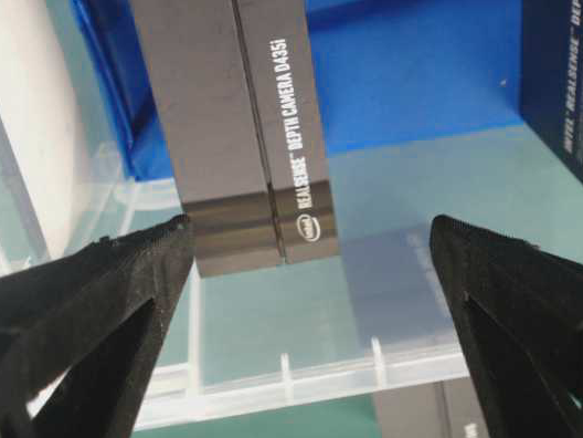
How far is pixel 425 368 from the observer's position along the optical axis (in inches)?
9.19

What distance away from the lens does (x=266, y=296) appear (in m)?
0.274

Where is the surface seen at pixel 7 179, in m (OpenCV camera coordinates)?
(-0.082, -0.011, 0.203)

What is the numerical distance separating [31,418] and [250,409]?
13.9 centimetres

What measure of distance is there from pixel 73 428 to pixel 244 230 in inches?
5.48

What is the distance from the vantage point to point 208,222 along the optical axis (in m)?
0.255

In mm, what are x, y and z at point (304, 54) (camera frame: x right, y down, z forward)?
(4, -54, 230)

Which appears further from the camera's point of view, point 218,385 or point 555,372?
point 218,385

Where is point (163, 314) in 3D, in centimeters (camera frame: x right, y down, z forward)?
(-2.7, 2.0, 14.8)

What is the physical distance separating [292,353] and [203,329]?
3.5cm

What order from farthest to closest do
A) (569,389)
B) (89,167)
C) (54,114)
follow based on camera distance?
(89,167) > (54,114) > (569,389)

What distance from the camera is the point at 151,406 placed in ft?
0.727

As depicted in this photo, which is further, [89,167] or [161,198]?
[161,198]

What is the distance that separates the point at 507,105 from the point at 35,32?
0.220 meters

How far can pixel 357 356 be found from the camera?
240mm

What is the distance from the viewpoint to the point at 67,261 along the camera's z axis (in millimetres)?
125

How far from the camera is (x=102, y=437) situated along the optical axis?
0.403 feet

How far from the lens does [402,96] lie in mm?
338

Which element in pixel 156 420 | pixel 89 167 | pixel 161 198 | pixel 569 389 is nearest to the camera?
pixel 569 389

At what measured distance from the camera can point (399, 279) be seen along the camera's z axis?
0.296 m

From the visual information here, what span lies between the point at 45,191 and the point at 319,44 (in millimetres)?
149

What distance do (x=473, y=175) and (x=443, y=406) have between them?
0.382ft
